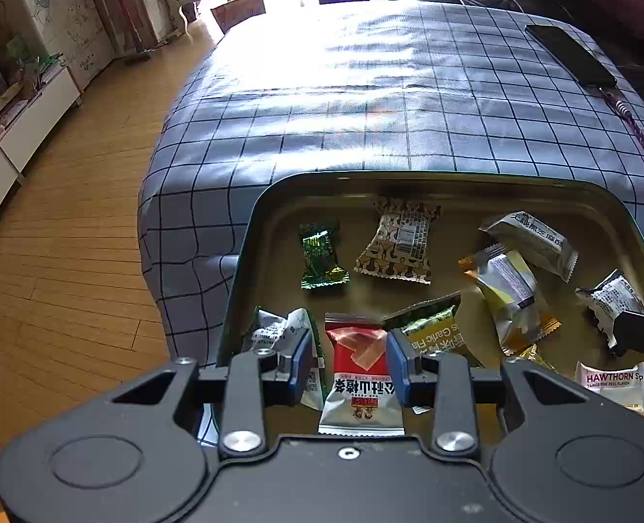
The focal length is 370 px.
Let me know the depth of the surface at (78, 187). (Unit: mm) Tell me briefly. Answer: About 1374 mm.
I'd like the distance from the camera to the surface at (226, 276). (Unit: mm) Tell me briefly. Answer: Around 314 mm.
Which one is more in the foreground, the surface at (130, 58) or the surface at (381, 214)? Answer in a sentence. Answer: It looks like the surface at (381, 214) is nearer.
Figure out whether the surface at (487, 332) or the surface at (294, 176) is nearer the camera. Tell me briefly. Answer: The surface at (487, 332), it seems.
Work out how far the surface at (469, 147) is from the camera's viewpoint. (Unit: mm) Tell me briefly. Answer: Estimated at 313 mm.
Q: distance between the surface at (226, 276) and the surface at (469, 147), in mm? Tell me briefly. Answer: Looks like 255 mm.
